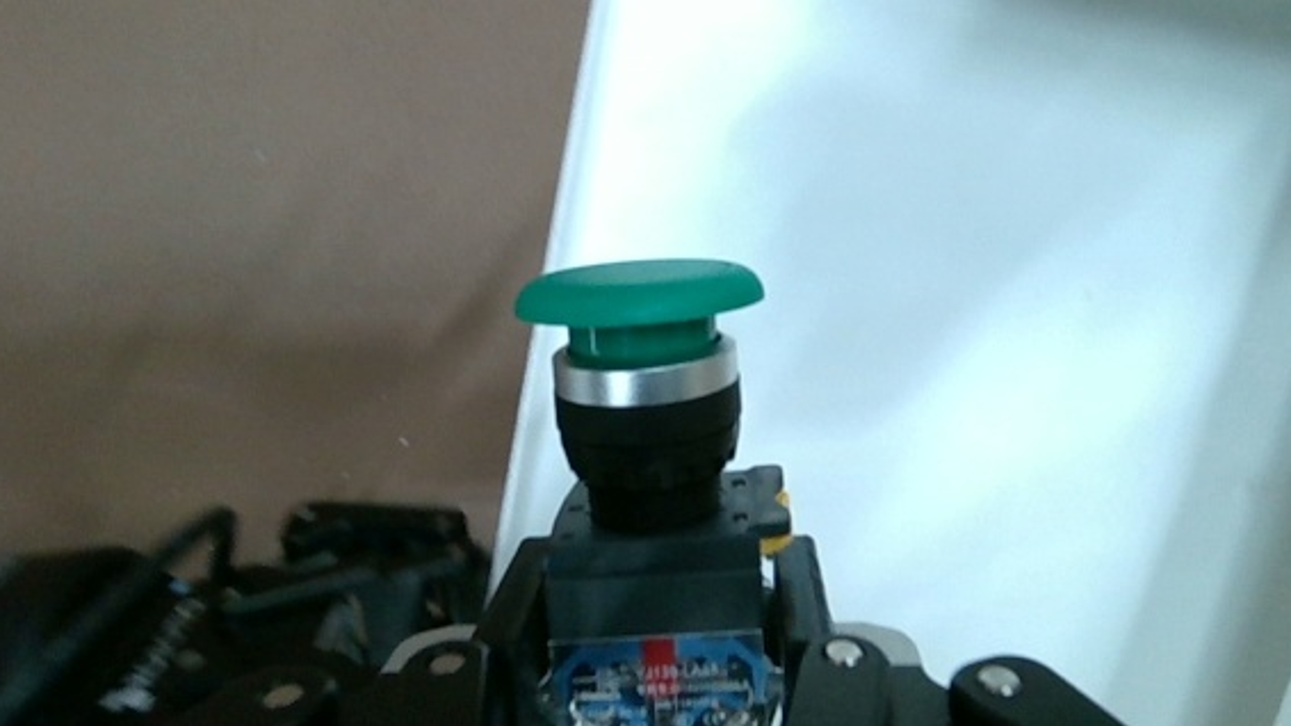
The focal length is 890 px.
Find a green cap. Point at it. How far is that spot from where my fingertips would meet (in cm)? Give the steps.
Where the fingertips would meet: pixel (665, 581), depth ≈ 16.4 cm
Green cap: pixel (639, 313), depth ≈ 12.8 cm
Forward = object depth - fingertip depth = 12.8 - 16.4 = -3.6 cm
Right of the fingertips ≈ -0.1 cm
Down from the fingertips ≈ -5.2 cm
Straight-line distance = √(forward² + right² + down²) = √((-3.6)² + (-0.1)² + (-5.2)²) = 6.3 cm
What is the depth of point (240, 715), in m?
0.104
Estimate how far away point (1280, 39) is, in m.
0.225
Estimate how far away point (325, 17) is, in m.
0.291
